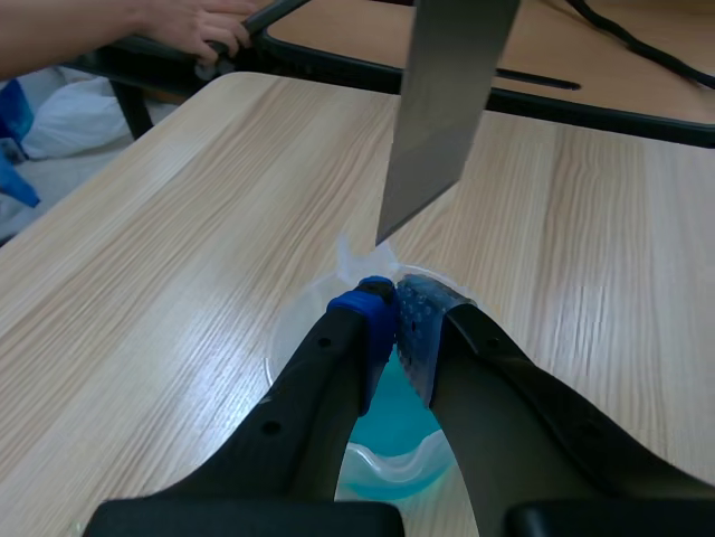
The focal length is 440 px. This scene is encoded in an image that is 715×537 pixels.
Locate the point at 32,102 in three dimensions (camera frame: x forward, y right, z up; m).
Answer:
(1.643, -1.240, 0.661)

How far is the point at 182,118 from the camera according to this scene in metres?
0.47

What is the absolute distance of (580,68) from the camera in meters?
0.53

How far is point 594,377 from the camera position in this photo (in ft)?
0.88

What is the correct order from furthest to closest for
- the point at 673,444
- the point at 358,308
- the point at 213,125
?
the point at 213,125 → the point at 673,444 → the point at 358,308

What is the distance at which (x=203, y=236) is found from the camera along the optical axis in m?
0.35

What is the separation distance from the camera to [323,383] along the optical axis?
3.05 inches

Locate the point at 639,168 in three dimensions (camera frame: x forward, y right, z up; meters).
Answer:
(0.404, 0.259, 0.101)

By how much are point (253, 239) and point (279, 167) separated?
0.10m

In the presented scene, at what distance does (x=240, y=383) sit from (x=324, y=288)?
10.0 centimetres

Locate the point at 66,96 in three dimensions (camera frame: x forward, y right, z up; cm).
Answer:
(163.1, -110.6, 67.8)

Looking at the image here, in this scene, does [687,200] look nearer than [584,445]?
No

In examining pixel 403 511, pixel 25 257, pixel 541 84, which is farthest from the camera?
pixel 541 84

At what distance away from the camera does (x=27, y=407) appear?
25.9cm

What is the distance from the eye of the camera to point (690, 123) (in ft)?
1.45

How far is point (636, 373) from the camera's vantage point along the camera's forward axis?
0.27 meters

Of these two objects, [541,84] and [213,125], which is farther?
[541,84]

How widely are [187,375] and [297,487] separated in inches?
9.30

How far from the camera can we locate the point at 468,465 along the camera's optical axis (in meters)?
0.09

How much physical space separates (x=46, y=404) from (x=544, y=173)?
1.375 ft

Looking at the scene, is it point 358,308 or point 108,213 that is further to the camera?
point 108,213

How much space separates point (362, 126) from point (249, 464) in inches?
17.10

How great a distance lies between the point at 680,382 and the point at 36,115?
2.07 meters
